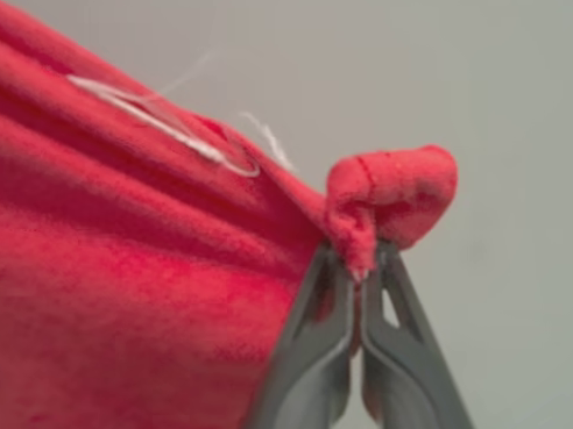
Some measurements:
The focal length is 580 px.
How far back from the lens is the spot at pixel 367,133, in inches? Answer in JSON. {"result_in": 8.8}
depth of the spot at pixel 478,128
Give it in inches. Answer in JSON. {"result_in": 8.5}
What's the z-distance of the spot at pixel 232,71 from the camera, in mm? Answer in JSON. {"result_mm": 226}
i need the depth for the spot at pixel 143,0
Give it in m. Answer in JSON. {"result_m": 0.239}
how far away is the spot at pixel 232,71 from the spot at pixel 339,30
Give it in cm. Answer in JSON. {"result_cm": 4.5}
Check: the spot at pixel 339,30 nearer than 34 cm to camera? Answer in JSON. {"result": true}
